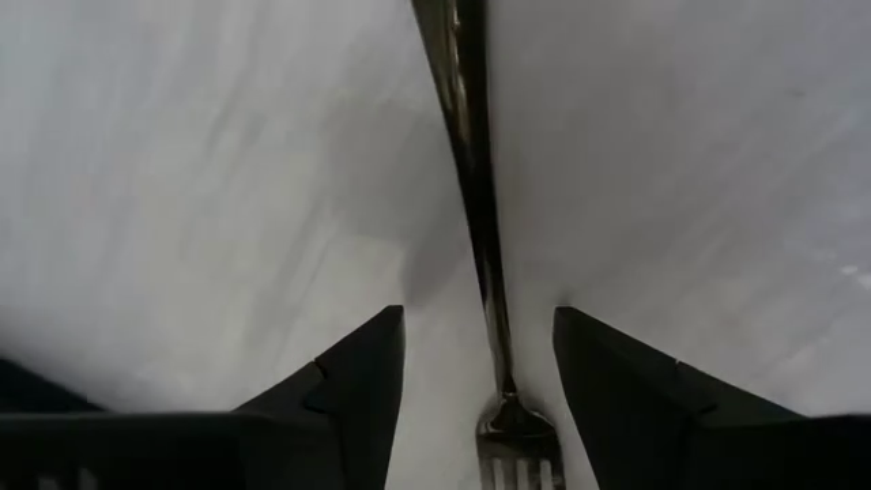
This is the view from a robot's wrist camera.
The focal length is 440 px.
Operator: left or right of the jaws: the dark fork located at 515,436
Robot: Right
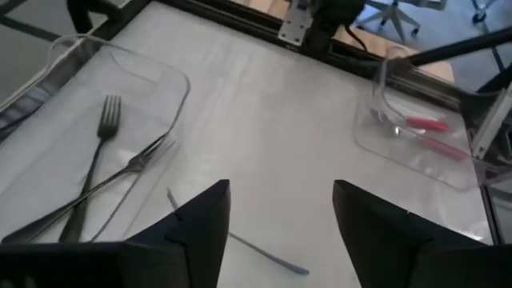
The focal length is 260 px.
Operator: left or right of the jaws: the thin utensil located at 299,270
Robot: Right
